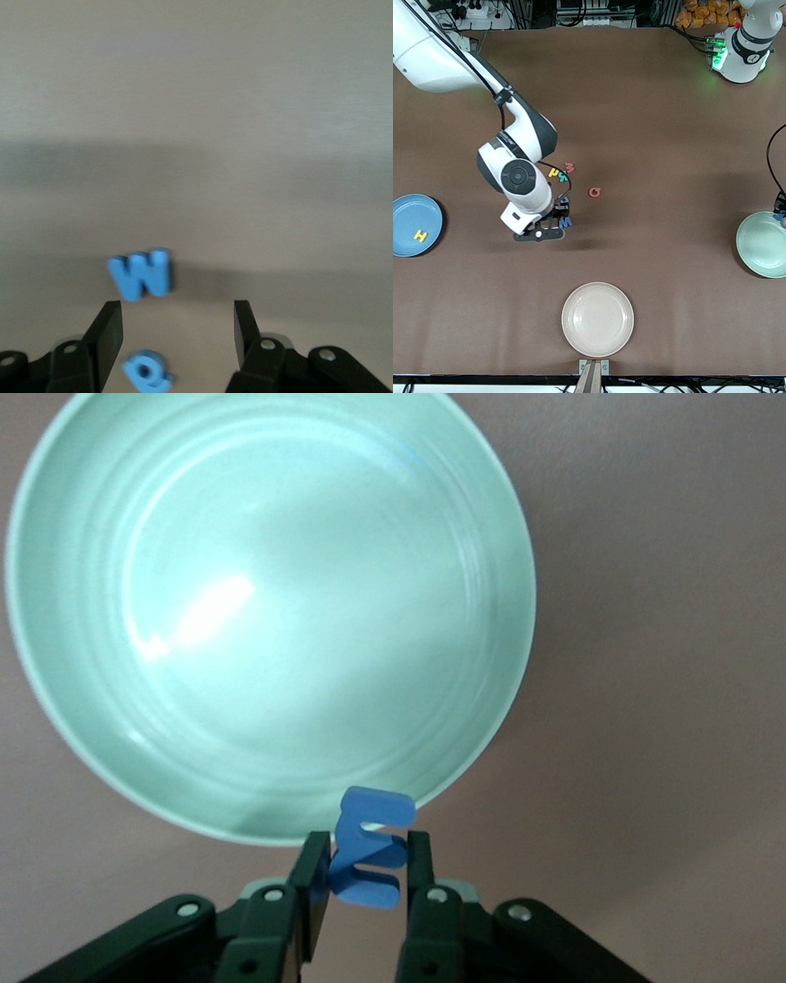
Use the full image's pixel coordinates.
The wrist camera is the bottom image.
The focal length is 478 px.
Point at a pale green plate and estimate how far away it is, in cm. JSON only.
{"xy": [271, 614], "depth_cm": 20.6}
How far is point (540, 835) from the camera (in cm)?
25.8
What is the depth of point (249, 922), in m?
0.10
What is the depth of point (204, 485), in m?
0.19
